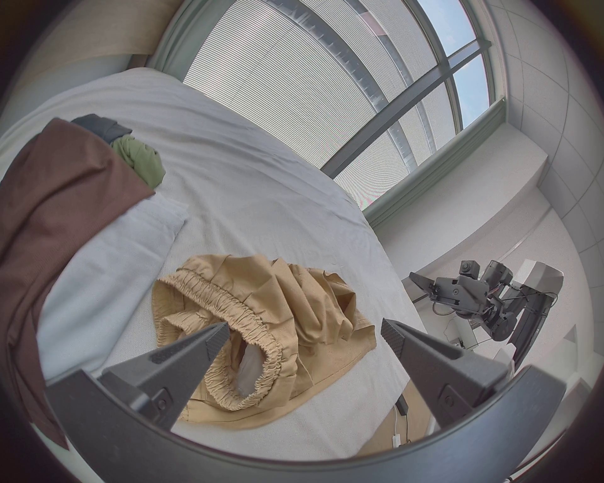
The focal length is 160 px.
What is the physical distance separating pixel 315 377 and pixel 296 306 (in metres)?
0.141

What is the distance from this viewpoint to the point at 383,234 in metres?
1.981

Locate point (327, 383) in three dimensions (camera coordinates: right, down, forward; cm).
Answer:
(4.4, 25.1, 22.8)

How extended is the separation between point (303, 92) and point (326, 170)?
2.324ft

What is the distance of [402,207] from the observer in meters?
1.812

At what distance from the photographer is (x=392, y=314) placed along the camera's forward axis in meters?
0.585

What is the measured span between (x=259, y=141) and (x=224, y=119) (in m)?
0.197

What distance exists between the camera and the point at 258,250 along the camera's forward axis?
31.9 cm

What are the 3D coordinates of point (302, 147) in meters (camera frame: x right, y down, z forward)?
(0.006, -0.797, 1.272)

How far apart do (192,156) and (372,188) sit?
5.817 ft

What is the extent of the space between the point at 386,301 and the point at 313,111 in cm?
134.0

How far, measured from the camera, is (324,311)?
0.217 metres

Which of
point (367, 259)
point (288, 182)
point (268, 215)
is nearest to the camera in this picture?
point (268, 215)

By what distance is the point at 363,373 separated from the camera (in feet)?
0.972

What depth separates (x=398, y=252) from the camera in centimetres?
181.9

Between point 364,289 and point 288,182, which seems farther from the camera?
point 288,182

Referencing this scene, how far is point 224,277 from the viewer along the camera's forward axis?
17.7 centimetres

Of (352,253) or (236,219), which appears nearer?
(236,219)

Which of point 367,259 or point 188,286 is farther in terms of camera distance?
point 367,259

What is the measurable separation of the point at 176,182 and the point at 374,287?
71.2cm

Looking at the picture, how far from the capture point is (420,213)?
5.615ft

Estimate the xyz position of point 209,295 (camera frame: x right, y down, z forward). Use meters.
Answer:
(-0.102, 0.059, 0.159)

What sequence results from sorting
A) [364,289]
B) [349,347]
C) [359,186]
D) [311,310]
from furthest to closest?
[359,186]
[364,289]
[349,347]
[311,310]
